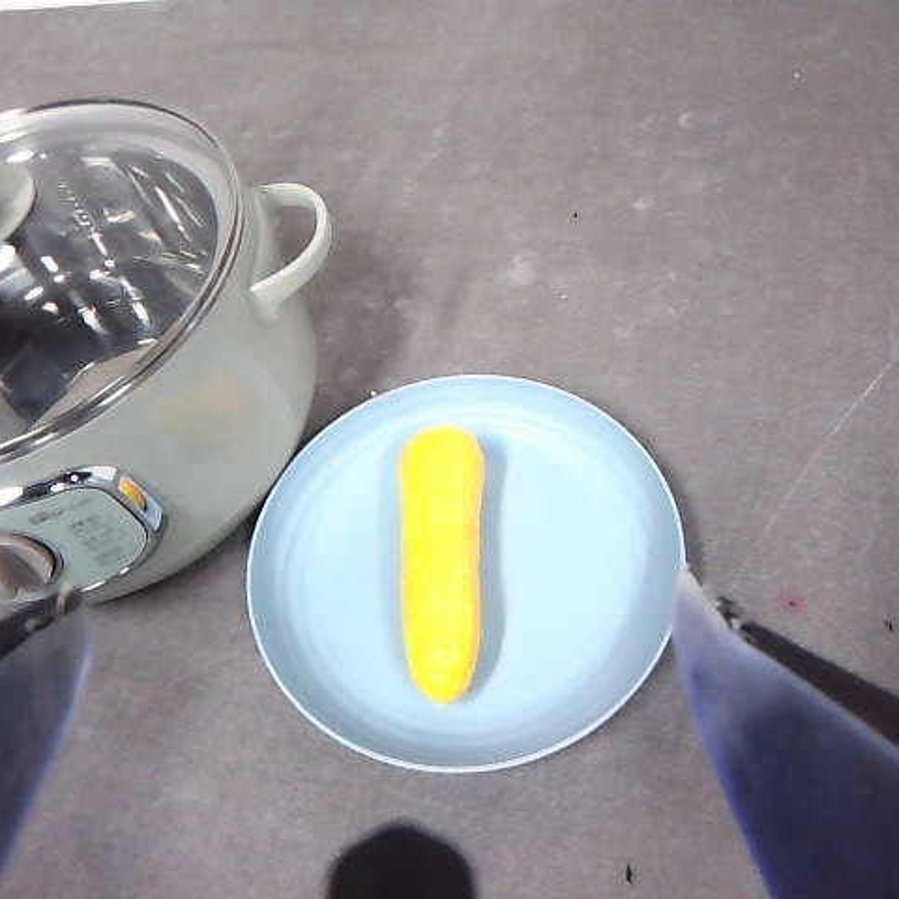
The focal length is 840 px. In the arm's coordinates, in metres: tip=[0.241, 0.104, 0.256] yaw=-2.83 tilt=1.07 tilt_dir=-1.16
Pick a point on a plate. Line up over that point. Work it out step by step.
Plate: at (598, 562)
Where the gripper would land: below the picture
Error right in the picture ≈ 0.058 m
Error up in the picture ≈ 0.142 m
Picture right, in the arm's axes = (cos(yaw), sin(yaw)) = (cos(-2.83), sin(-2.83)) = (-0.952, -0.307)
Picture up, in the arm's axes = (-sin(yaw), cos(yaw)) = (0.307, -0.952)
Move = error right × picture right + error up × picture up = 0.058 × (-0.952, -0.307) + 0.142 × (0.307, -0.952) = (-0.012, -0.153) m
New position = tip + move = (0.241, 0.104) + (-0.012, -0.153) = (0.229, -0.049) m
Distance to move = √((-0.012)² + (-0.153)²) = 0.153 m
Lined up before the move (within 0.02 m)? 0.153 ≥ 0.02, so no
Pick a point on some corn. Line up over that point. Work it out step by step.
Corn: at (446, 559)
Where the gripper would land: below the picture
Error right in the picture ≈ -0.009 m
Error up in the picture ≈ 0.132 m
Picture right, in the arm's axes = (cos(yaw), sin(yaw)) = (cos(-2.83), sin(-2.83)) = (-0.952, -0.307)
Picture up, in the arm's axes = (-sin(yaw), cos(yaw)) = (0.307, -0.952)
Move = error right × picture right + error up × picture up = -0.009 × (-0.952, -0.307) + 0.132 × (0.307, -0.952) = (0.049, -0.123) m
New position = tip + move = (0.241, 0.104) + (0.049, -0.123) = (0.290, -0.019) m
Distance to move = √(0.049² + (-0.123)²) = 0.132 m
Lined up before the move (within 0.02 m)? 0.132 ≥ 0.02, so no
